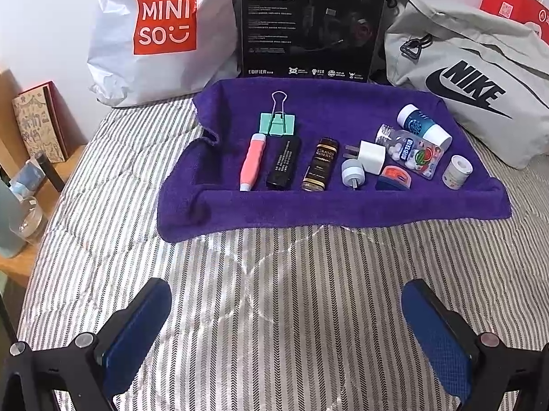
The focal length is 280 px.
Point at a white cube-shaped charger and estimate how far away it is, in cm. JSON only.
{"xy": [370, 154], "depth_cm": 28.0}
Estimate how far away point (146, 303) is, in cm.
8.4
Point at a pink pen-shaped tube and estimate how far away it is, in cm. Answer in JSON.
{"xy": [253, 161], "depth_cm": 28.6}
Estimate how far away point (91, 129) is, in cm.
56.4
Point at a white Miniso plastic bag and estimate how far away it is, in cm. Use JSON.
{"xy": [160, 9], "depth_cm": 25.4}
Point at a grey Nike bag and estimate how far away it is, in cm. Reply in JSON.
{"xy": [485, 86], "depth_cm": 30.0}
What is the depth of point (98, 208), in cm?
25.9
